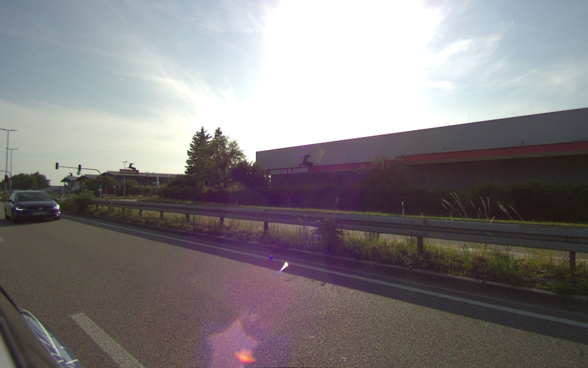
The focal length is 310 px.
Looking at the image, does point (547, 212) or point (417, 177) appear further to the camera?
point (417, 177)

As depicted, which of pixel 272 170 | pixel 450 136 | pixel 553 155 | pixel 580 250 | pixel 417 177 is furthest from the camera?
pixel 272 170

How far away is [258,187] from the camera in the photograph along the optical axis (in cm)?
4504

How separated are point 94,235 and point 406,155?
1394 inches

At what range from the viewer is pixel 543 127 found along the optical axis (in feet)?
96.2

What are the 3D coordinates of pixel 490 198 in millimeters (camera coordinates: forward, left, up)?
(23242, -15293, -1120)

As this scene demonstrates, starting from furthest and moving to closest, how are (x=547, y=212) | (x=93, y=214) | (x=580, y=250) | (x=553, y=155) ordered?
(x=553, y=155) > (x=547, y=212) > (x=93, y=214) > (x=580, y=250)

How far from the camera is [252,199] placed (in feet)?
138

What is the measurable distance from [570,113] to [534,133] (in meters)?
3.02

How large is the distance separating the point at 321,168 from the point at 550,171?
26.7 metres

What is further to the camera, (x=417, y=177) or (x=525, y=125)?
(x=417, y=177)

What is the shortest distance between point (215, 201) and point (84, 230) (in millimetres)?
38422

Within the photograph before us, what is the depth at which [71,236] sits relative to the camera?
392 inches

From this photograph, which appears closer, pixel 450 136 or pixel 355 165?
pixel 450 136

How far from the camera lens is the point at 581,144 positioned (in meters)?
24.5

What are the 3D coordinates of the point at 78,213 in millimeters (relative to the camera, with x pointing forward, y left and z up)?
(17568, 12148, -1730)

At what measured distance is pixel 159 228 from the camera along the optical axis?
10.6 m

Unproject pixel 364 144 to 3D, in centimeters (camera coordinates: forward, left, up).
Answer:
(4197, -1027, 508)

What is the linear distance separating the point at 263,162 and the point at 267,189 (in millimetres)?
12951

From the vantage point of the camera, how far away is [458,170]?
34311 millimetres

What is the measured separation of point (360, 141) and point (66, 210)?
33951 millimetres

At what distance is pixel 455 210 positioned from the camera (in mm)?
24944

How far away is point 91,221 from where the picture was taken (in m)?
14.8
